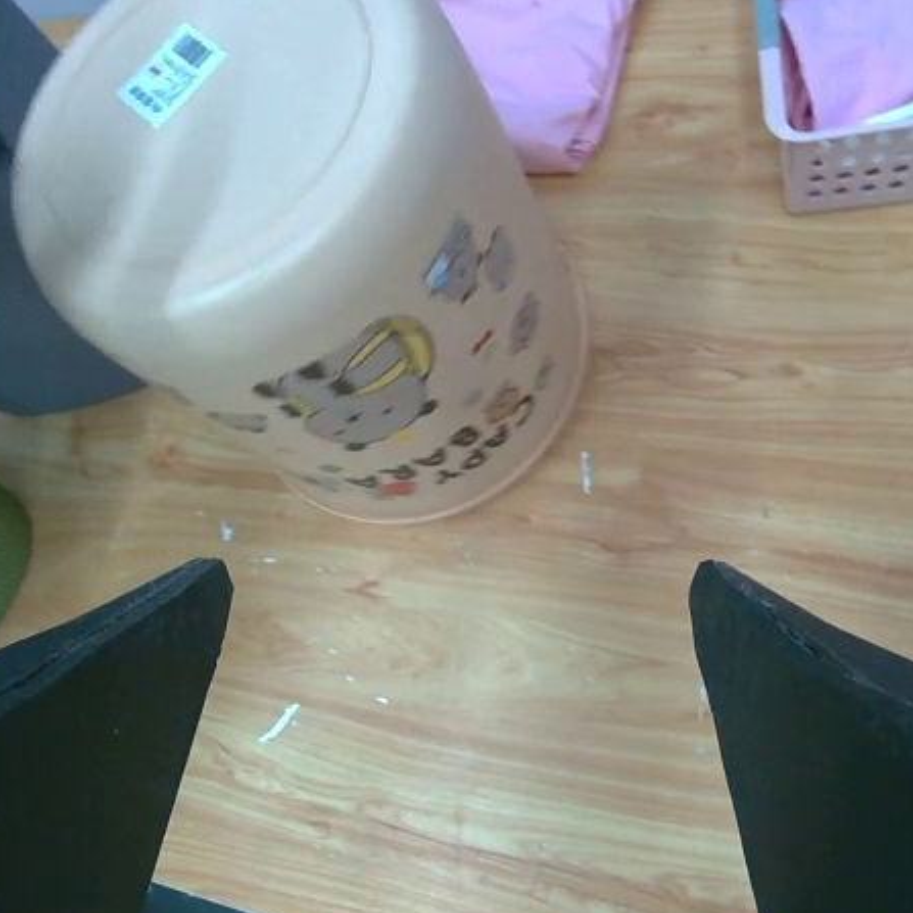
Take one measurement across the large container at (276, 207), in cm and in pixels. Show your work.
Physical span ≈ 19.0 cm
Opposite edges: (102, 346), (508, 144)
Apparent span = √((508 − 102)² + (346 − 144)²) = 453 px
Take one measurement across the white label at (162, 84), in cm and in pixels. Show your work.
Physical span ≈ 4.2 cm
Opposite edges: (137, 111), (206, 39)
Apparent span = √((206 − 137)² + (111 − 39)²) = 100 px
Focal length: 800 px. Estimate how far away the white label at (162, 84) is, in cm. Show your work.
Depth = focal length × physical span / apparent span = 800 × 4.2 / 100 = 33.6 cm
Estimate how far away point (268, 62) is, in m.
0.313
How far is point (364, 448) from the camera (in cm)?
38.9
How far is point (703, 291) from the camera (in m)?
0.500
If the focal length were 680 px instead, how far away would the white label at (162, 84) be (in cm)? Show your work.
Depth = focal length × physical span / apparent span = 680 × 4.2 / 100 = 28.6 cm
